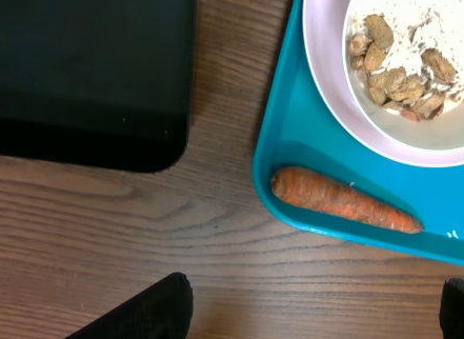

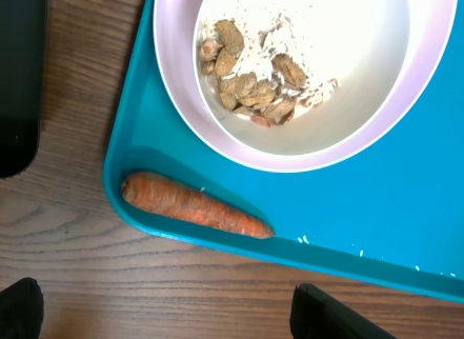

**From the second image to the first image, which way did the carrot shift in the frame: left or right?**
right

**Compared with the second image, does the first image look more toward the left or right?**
left

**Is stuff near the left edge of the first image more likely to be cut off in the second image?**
yes

